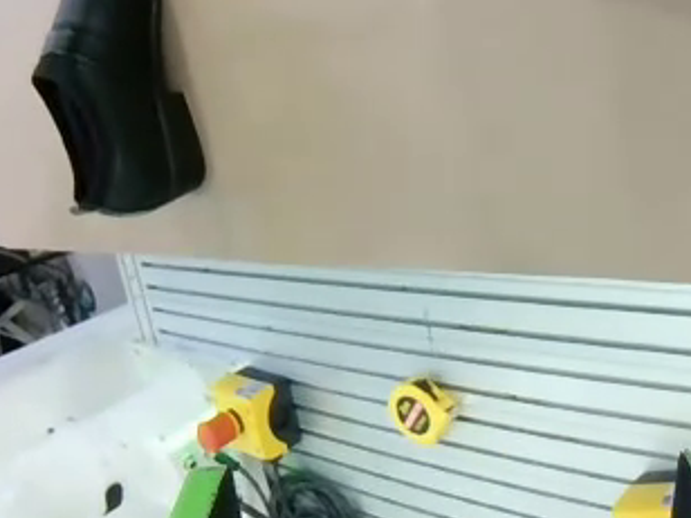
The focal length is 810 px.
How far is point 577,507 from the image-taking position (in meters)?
0.66

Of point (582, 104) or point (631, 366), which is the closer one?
point (582, 104)

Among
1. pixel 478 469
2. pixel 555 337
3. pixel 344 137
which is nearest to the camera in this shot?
pixel 344 137

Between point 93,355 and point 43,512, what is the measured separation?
4.199 ft

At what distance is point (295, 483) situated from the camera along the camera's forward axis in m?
0.91

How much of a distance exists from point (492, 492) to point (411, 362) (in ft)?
0.47

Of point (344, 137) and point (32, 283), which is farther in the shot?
point (32, 283)

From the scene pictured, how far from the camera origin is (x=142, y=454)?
906 mm

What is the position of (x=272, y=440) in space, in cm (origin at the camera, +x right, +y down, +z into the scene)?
(-8.1, 19.5, 86.8)

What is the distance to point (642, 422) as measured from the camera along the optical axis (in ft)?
1.91

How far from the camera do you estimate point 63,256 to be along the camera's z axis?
305.7cm

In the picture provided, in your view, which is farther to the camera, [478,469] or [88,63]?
[478,469]

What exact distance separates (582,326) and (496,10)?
28.3cm

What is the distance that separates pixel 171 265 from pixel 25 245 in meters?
0.18

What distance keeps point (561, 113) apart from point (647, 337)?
0.24m

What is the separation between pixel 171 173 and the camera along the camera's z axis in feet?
1.95

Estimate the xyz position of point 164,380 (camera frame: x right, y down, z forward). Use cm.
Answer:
(-22.3, 14.7, 98.0)

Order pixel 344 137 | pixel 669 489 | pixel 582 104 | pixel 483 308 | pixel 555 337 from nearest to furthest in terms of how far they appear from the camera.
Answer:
1. pixel 582 104
2. pixel 344 137
3. pixel 669 489
4. pixel 555 337
5. pixel 483 308

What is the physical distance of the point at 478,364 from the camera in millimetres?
681

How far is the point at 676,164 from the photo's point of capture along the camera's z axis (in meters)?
0.36

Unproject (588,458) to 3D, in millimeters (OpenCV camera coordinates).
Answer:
(196, 164, 633)

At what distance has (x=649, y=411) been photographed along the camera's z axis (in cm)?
57.5

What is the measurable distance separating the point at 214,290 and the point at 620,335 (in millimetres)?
498
